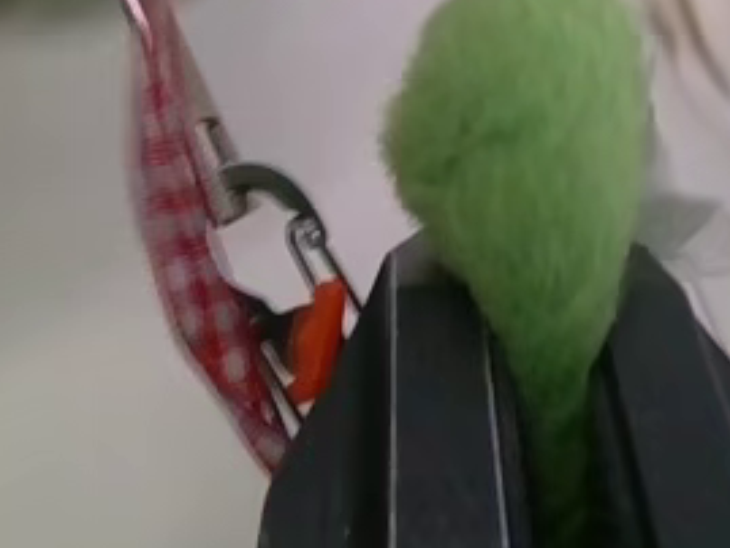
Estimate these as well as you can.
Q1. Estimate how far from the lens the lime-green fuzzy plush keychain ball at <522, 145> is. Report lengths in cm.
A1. 7.2cm

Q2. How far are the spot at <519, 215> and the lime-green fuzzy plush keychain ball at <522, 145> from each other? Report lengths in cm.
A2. 0.5cm

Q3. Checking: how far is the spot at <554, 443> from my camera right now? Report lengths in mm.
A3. 70mm

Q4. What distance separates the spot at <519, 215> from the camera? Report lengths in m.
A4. 0.071m

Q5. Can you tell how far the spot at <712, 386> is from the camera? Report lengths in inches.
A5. 2.6in

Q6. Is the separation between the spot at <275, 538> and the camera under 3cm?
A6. no

